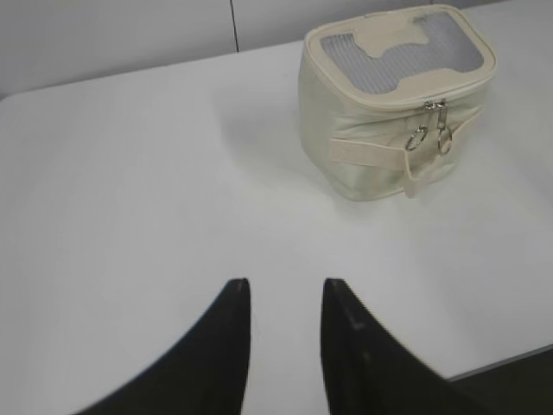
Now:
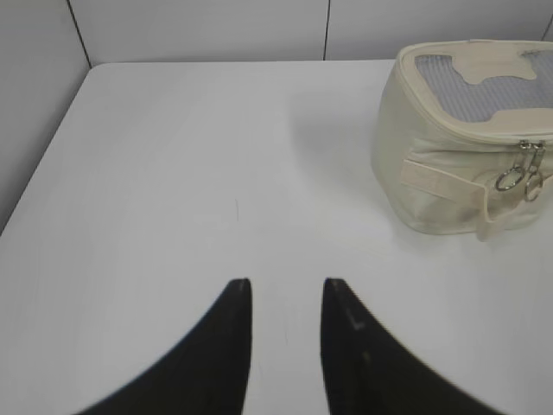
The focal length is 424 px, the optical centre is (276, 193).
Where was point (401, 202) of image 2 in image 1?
[335, 177]
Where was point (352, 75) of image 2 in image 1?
[268, 63]
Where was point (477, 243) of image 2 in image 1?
[408, 200]
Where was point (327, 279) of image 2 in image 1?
on the gripper
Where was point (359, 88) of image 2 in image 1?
[276, 75]
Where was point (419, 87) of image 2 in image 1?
[328, 69]
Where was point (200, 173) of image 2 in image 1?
[137, 189]
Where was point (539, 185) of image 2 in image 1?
[449, 138]
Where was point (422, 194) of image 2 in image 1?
[352, 167]
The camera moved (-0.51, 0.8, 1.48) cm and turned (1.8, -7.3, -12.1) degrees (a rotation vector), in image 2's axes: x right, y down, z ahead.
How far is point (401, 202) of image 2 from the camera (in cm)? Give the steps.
Same point in image 1: (335, 177)
Lens distortion: small
Without the rotation = (335, 177) rotated by (-1.8, 7.3, 12.1) degrees = (392, 209)
Disparity in x = 392 - 401 = -9 px, too small to triangulate
Depth by eye ~ 45.7 cm
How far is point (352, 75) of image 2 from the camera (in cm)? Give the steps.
Same point in image 1: (268, 63)
Lens distortion: small
Without the rotation = (268, 63) rotated by (-1.8, 7.3, 12.1) degrees = (348, 83)
Disparity in y = 83 - 75 = 8 px, too small to triangulate
Depth by eye ~ 66.4 cm
